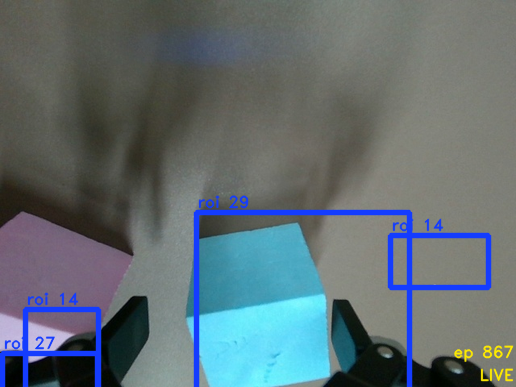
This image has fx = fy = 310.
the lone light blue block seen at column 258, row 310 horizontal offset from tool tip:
right: 0.9 centimeters
